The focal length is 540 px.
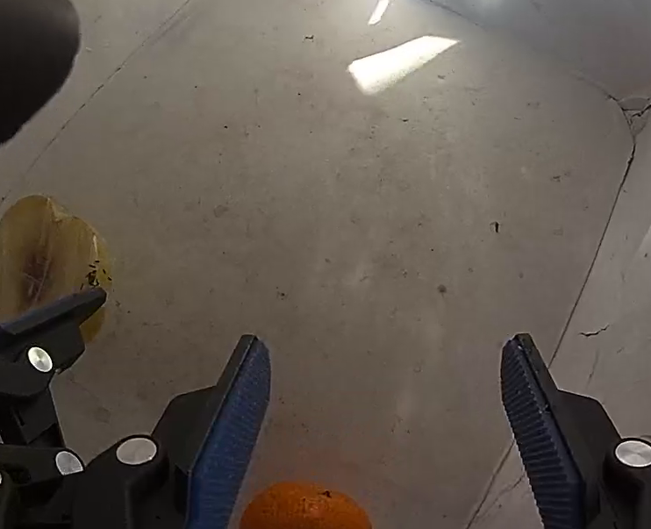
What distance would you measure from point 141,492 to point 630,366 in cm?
13.8

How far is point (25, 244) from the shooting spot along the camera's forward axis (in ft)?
0.590

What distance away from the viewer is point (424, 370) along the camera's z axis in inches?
7.77

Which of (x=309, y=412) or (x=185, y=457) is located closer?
(x=185, y=457)

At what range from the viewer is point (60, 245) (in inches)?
6.96

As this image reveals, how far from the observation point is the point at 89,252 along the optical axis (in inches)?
6.93

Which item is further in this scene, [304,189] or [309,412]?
[304,189]

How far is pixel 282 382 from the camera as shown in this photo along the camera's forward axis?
0.642 ft

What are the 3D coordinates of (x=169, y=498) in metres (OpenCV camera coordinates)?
(-0.024, 0.036, 0.074)

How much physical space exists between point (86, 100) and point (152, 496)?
0.217 meters

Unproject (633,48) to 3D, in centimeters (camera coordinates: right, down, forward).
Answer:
(14.1, -9.9, 20.7)

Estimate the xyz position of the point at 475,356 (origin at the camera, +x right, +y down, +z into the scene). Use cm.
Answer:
(5.6, 3.6, 19.9)

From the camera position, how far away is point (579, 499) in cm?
6.9

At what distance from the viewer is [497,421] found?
0.624 feet

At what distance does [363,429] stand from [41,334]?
11.5cm

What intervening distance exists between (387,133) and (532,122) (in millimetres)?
70

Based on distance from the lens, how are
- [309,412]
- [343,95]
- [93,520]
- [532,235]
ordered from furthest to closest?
1. [343,95]
2. [532,235]
3. [309,412]
4. [93,520]

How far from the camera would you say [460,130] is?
233 millimetres

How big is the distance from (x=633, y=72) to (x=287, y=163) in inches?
6.68

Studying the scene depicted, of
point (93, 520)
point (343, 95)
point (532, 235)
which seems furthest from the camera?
point (343, 95)

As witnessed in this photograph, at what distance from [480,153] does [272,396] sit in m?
0.136

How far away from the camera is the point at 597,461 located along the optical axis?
75 mm

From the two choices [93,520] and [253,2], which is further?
[253,2]
